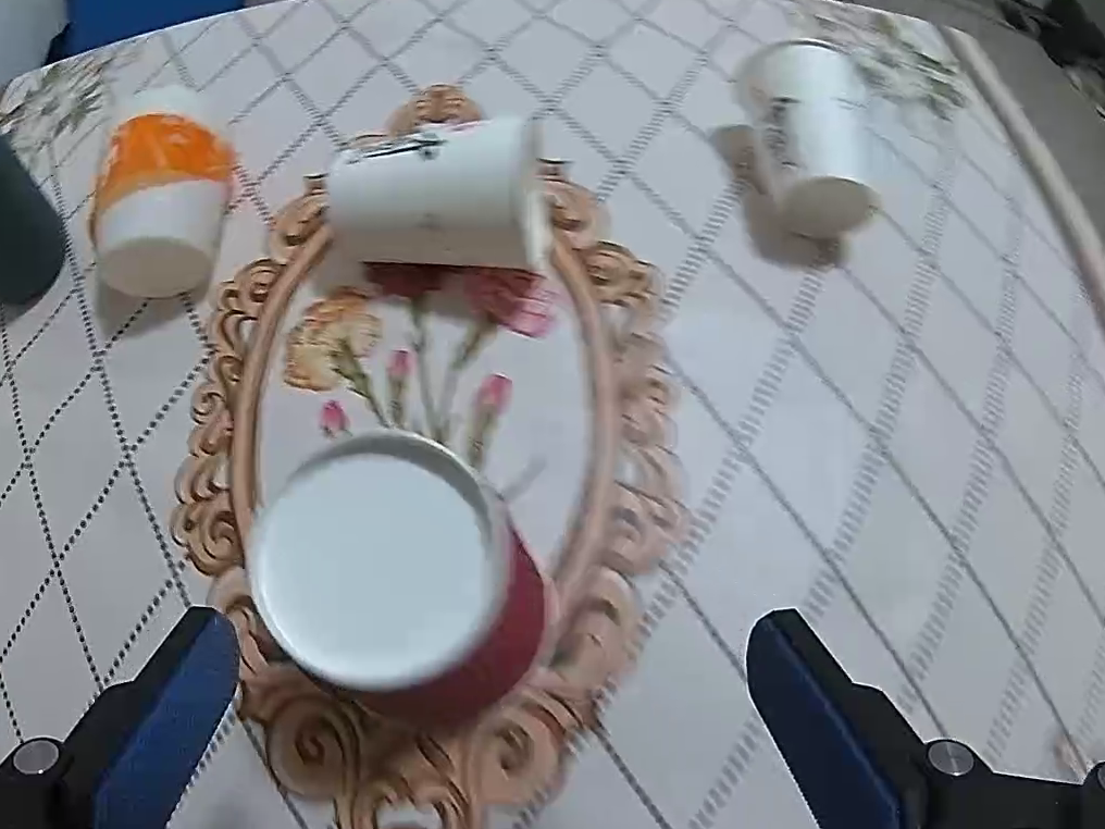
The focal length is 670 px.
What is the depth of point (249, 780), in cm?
22.6
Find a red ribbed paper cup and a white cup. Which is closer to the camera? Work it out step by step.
Red ribbed paper cup: pixel (395, 576), depth ≈ 14.9 cm
White cup: pixel (799, 89), depth ≈ 28.1 cm
Comparison: 14.9 < 28.1
Closer to the camera: red ribbed paper cup
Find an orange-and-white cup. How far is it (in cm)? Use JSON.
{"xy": [165, 173], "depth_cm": 27.3}
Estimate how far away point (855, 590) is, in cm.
24.3
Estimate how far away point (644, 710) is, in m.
0.231
